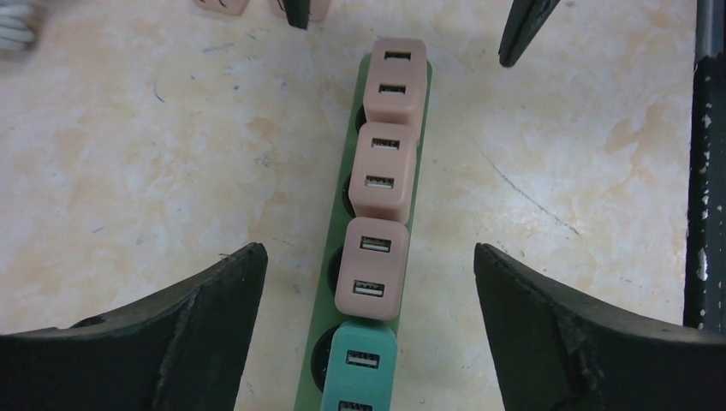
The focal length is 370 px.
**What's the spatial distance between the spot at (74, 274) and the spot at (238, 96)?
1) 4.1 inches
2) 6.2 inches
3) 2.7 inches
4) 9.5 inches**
2

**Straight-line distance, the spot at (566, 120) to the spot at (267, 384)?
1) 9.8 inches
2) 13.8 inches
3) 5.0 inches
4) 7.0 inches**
1

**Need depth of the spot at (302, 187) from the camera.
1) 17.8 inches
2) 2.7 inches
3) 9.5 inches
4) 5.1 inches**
3

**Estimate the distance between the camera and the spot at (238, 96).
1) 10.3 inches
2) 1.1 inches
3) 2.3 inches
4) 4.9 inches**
1

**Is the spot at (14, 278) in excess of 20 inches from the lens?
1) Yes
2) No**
2

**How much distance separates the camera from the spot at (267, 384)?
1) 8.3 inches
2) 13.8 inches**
1

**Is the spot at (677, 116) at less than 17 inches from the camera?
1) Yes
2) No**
1

